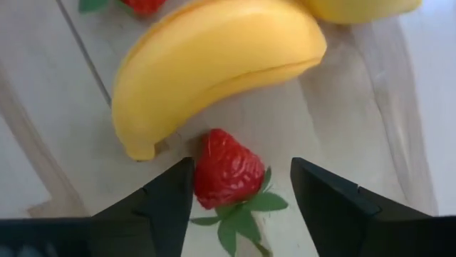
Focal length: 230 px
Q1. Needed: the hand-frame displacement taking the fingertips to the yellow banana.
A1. left by 1.5 cm / up by 4.8 cm / back by 1.0 cm

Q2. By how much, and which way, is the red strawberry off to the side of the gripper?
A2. left by 1.0 cm

